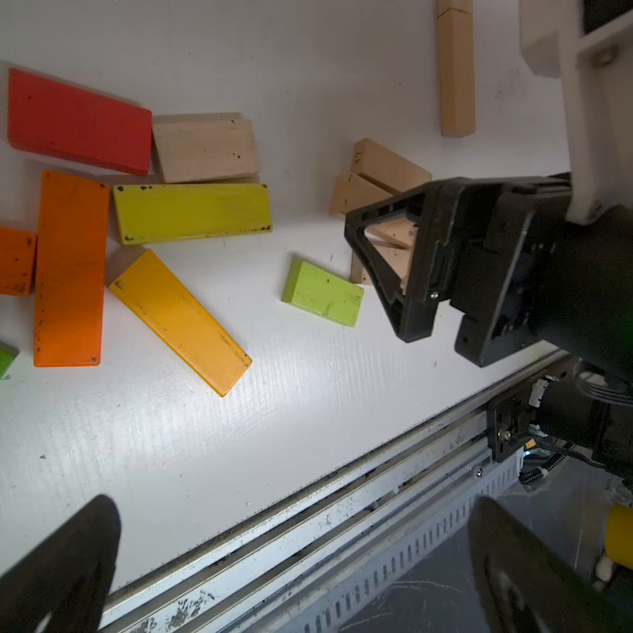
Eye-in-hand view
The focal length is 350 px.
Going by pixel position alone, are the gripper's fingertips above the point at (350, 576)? yes
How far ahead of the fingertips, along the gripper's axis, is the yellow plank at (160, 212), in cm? roughly 13.3 cm
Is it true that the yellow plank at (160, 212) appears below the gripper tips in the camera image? no
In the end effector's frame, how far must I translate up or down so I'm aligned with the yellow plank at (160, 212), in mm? up by 48 mm
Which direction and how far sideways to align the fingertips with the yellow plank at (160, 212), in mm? left by 73 mm
